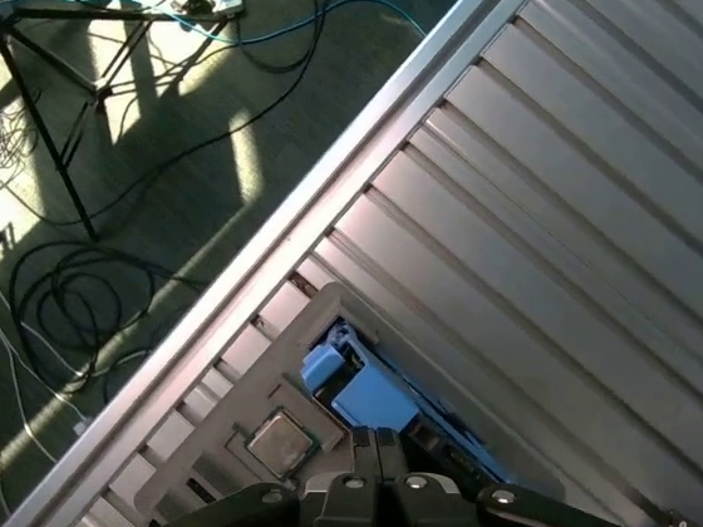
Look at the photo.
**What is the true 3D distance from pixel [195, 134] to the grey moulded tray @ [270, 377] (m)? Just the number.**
0.999

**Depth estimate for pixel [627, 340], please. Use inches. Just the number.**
13.6

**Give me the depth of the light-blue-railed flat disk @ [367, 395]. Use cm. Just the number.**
18.5

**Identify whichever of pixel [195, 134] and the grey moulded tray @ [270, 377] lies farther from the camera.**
pixel [195, 134]

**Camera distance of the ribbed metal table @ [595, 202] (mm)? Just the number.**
348

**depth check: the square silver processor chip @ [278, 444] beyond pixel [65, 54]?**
No

